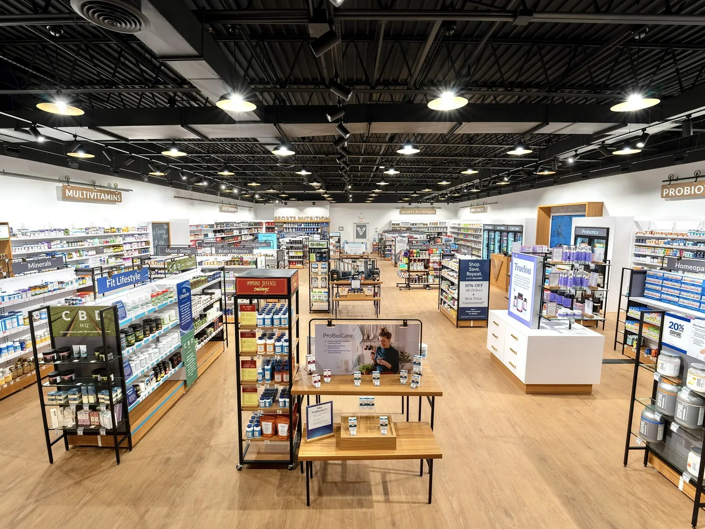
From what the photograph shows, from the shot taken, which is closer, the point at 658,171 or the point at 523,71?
the point at 523,71

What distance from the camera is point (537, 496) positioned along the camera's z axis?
333 centimetres

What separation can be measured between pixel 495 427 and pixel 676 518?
6.02ft

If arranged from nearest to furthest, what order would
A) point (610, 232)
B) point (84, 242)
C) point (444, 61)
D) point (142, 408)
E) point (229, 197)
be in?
point (142, 408)
point (444, 61)
point (610, 232)
point (84, 242)
point (229, 197)

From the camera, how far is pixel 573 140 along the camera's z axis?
920cm

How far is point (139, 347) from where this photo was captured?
15.4ft

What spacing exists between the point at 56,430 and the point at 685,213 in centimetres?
1509

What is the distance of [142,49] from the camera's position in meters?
5.40

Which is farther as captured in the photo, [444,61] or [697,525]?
[444,61]

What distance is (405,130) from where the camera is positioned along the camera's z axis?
23.8ft

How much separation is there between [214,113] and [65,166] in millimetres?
8074

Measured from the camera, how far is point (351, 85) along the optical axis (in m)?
5.98

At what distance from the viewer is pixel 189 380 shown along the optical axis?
5.61 meters

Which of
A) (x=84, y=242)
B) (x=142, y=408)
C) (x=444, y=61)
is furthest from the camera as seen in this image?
(x=84, y=242)

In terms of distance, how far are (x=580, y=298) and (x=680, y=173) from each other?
7.14 m

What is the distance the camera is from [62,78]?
6.46 metres

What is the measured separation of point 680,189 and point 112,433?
43.3 feet

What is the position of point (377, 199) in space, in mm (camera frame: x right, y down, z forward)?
(2118, -5532, 27606)

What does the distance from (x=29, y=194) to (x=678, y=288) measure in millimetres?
17114

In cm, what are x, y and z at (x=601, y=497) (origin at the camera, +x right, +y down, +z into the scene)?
(255, 238, 332)

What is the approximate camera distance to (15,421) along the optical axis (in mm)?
4727

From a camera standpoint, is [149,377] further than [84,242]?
No

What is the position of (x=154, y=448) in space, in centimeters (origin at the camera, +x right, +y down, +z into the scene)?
(-249, 231, 413)
